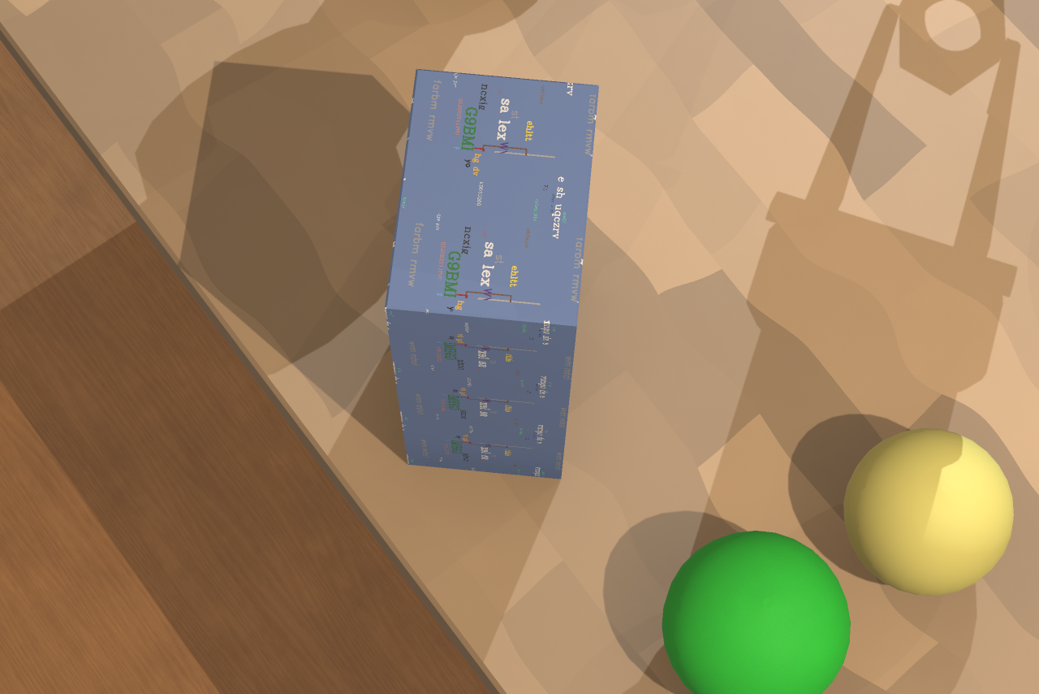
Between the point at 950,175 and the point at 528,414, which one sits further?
the point at 950,175

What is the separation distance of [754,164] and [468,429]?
0.199 meters

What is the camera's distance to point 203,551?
1.428 metres

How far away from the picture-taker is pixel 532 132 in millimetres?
664

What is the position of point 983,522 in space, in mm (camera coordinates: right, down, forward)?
(179, 67, 736)

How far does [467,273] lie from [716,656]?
182mm

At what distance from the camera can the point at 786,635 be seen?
710mm

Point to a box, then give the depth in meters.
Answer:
(489, 269), 0.646 meters

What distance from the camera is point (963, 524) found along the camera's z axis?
28.88 inches

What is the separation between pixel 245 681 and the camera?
1394mm

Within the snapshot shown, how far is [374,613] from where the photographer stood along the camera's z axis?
4.636 feet

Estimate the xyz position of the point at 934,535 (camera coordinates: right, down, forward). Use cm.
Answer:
(15.9, 7.2, 73.4)

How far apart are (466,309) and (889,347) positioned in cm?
25.8

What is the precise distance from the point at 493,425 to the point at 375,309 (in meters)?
0.111

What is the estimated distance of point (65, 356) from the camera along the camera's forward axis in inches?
58.36

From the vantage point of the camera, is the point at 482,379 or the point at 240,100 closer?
the point at 482,379

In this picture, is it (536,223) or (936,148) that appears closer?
(536,223)

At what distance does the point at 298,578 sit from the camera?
4.664 feet
